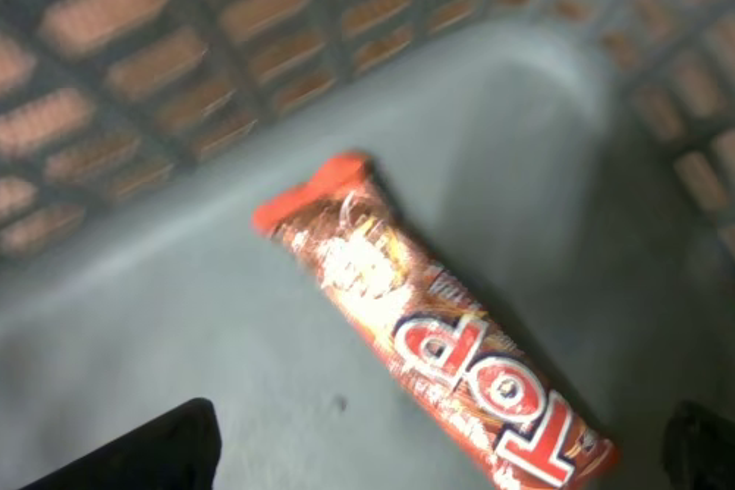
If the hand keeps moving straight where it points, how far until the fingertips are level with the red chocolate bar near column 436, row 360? 0.083 meters
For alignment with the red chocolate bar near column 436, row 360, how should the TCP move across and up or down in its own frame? 0.001 meters left; 0.048 meters down
